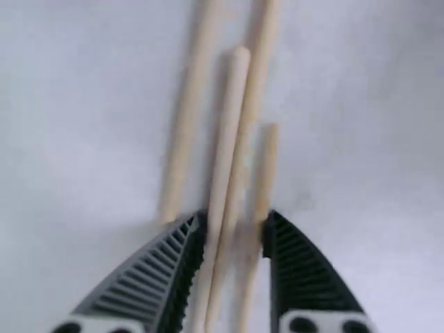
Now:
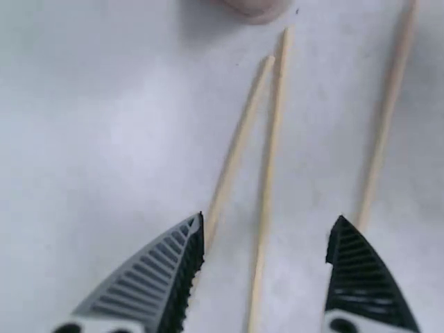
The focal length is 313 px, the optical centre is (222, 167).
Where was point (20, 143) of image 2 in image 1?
out of view
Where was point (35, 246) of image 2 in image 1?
out of view
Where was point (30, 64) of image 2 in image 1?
out of view
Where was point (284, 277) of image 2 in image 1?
hidden
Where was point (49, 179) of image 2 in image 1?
out of view
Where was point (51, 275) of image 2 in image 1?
out of view
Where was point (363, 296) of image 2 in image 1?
on the gripper
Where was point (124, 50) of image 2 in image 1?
out of view
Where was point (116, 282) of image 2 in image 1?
on the gripper
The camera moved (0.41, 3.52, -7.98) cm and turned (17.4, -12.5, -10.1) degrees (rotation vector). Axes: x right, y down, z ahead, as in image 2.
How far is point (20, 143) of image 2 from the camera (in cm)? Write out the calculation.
In image 1: out of view, so can't triangulate
Depth: about 21.3 cm
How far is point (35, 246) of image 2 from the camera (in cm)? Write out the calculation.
In image 1: out of view, so can't triangulate
Depth: about 22.5 cm
